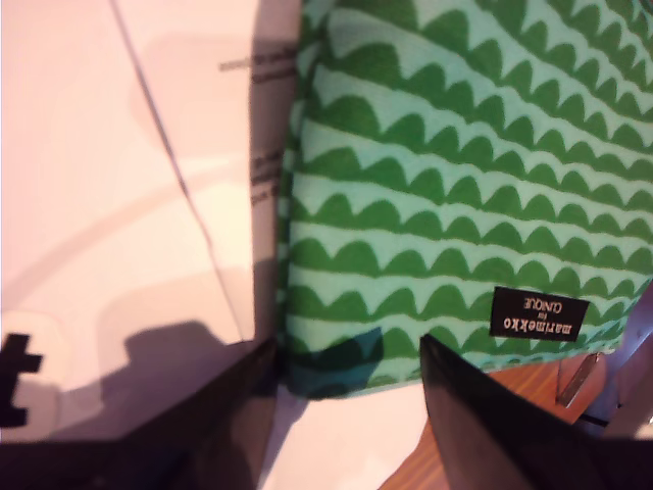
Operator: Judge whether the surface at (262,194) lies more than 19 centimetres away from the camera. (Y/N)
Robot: N
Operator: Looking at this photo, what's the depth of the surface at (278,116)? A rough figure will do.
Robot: I'd estimate 13 centimetres.
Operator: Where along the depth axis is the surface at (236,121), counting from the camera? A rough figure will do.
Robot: 12 centimetres, roughly.
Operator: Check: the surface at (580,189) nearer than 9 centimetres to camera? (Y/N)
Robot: N
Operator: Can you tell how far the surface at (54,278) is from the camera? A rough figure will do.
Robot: About 10 centimetres.
